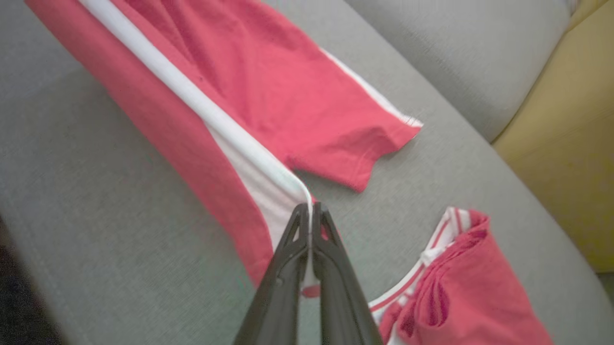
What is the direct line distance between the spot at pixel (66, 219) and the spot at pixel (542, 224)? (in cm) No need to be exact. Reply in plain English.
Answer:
Close to 53 centimeters.
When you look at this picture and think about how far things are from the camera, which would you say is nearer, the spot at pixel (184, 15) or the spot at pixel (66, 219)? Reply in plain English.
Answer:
the spot at pixel (66, 219)
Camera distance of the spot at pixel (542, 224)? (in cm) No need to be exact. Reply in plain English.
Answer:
31 centimeters, roughly.
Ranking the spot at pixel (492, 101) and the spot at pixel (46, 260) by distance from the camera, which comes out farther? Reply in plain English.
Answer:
I'd go with the spot at pixel (492, 101).
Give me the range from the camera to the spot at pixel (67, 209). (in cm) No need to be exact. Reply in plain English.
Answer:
The depth is 18 centimeters.
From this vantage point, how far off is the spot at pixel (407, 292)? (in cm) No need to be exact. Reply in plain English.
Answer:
I'd estimate 20 centimeters.
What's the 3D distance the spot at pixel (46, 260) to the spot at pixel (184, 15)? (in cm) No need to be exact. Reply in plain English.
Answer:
Somewhere around 24 centimeters.
